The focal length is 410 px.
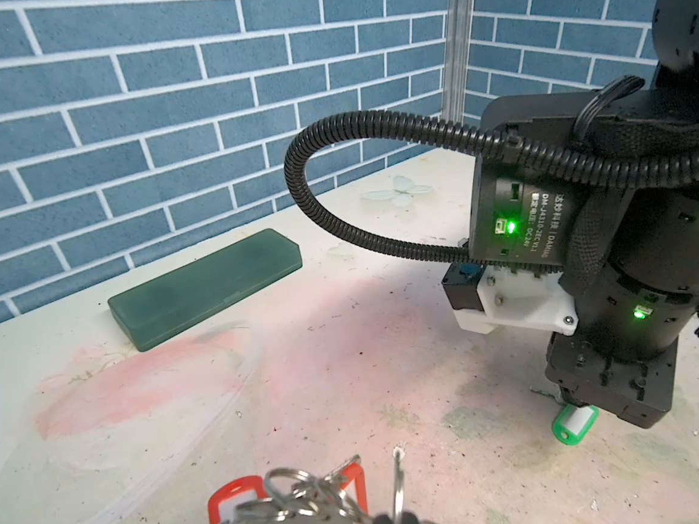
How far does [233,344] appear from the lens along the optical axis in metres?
0.413

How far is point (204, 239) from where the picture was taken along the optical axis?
623 mm

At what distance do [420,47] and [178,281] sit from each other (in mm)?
572

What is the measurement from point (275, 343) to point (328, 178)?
0.382 m

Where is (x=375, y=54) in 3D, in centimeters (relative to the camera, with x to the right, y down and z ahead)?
(4.7, -31.6, 69.6)

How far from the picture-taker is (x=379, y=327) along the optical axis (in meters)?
0.414

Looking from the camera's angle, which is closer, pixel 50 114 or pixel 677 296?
pixel 677 296

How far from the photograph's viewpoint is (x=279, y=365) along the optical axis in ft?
1.256

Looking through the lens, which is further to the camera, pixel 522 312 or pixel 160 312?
pixel 160 312

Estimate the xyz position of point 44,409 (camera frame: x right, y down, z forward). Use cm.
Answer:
(-25.7, 11.8, 36.7)

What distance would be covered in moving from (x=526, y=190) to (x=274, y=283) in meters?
0.362

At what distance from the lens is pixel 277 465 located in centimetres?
30.1

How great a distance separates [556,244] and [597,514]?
0.633 ft

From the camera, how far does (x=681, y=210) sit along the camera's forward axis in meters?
0.158

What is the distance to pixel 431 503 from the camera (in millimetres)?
264

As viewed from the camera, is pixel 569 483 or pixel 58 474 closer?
pixel 569 483

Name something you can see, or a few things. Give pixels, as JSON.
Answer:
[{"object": "red tag", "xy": [229, 506]}]

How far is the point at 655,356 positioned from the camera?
218 mm
